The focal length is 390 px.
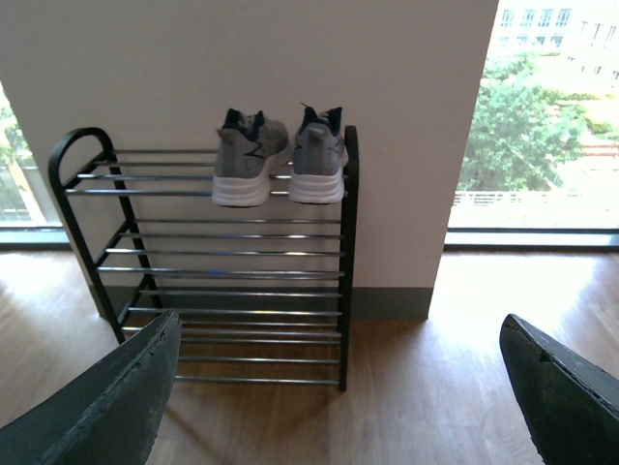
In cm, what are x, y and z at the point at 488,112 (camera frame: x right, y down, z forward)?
(54.0, -37.4, 115.3)

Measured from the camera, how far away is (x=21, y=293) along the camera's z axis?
114.0cm

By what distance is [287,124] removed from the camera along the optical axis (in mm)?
652

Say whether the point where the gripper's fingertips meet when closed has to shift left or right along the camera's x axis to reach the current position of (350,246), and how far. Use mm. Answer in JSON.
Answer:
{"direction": "right", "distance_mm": 57}

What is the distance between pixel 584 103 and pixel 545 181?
0.265 m

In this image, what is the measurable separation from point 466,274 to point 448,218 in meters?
0.536

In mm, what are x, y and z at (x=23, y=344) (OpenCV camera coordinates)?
(-733, 275, 977)

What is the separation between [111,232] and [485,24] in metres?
0.768

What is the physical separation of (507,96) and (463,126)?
1.955 feet

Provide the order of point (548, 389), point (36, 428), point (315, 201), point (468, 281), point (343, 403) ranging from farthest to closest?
point (468, 281), point (343, 403), point (315, 201), point (548, 389), point (36, 428)

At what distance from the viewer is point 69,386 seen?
0.227 ft

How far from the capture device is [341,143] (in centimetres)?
54.8

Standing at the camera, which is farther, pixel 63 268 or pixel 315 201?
pixel 63 268

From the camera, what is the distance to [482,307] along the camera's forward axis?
3.588 ft

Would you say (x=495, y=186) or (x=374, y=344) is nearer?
(x=374, y=344)

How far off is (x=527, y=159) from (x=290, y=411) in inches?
41.89

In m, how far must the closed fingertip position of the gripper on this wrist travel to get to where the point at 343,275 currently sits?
0.544

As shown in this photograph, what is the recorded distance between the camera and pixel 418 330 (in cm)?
100.9

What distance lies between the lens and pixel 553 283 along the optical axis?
119.9 centimetres

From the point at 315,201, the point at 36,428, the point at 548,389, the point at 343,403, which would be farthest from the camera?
the point at 343,403

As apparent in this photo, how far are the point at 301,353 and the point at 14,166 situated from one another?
1039 millimetres

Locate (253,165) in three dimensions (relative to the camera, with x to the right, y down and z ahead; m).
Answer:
(-0.079, -0.102, 0.547)

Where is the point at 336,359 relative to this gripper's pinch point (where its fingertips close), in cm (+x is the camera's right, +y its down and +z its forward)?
(5.4, 26.5, 80.2)

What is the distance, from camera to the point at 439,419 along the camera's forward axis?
81.2cm

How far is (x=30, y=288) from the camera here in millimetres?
1156

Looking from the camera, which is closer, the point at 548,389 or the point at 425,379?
the point at 548,389

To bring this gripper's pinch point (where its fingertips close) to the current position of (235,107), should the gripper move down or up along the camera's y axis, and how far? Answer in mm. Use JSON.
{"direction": "up", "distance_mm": 239}
